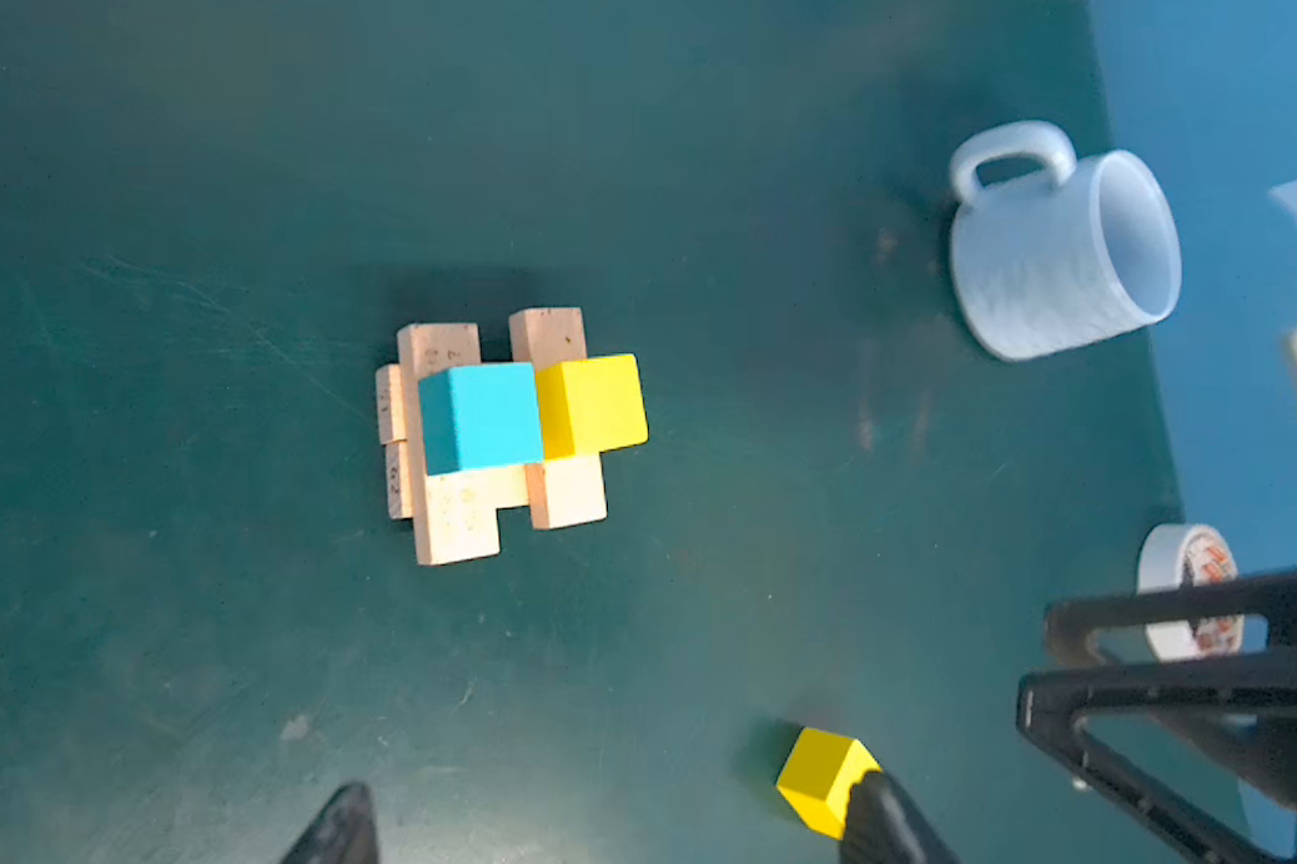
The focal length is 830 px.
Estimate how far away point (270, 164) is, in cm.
28.8
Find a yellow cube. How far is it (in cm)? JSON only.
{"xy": [593, 402], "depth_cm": 27.5}
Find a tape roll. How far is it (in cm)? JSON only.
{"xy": [1164, 559], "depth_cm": 55.8}
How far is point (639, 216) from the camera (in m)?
0.376
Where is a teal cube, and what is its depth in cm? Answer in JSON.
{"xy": [481, 415], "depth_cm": 25.5}
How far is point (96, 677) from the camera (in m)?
0.238
